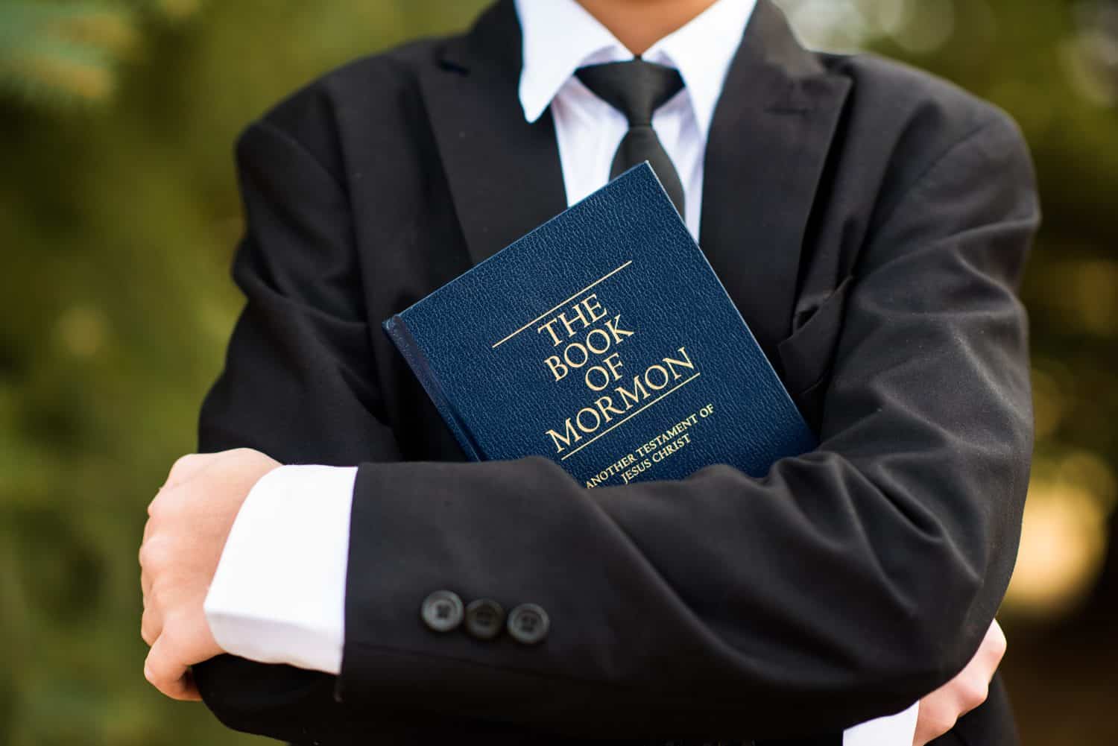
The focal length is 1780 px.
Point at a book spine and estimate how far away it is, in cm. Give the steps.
Position in the image: (431, 384)
Edges: (390, 317), (478, 460)
Span in pixels = sqrt((478 - 390)^2 + (460 - 317)^2) = 168 px
Actual span ≈ 7.3 cm
Depth = focal length * actual span / span in pixels = 1780 * 7.3 / 168 = 77.3 cm
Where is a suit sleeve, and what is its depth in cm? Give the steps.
Position in the image: (741, 545)
Edges: (344, 701), (1026, 366)
Span in pixels = sqrt((1026 - 344)^2 + (701 - 366)^2) = 760 px
Actual span ≈ 30.9 cm
Depth = focal length * actual span / span in pixels = 1780 * 30.9 / 760 = 72.4 cm
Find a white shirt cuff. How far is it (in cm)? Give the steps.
Position in the image: (288, 571)
Edges: (265, 662), (310, 468)
Span in pixels = sqrt((310 - 265)^2 + (662 - 468)^2) = 199 px
Actual span ≈ 8.2 cm
Depth = focal length * actual span / span in pixels = 1780 * 8.2 / 199 = 73.3 cm
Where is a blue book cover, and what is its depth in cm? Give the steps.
Position in the image: (603, 351)
Edges: (391, 317), (791, 399)
Span in pixels = sqrt((791 - 391)^2 + (399 - 317)^2) = 408 px
Actual span ≈ 18.0 cm
Depth = focal length * actual span / span in pixels = 1780 * 18.0 / 408 = 78.5 cm
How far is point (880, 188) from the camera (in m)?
0.859
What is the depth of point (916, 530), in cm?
72.6
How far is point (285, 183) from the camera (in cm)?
88.7
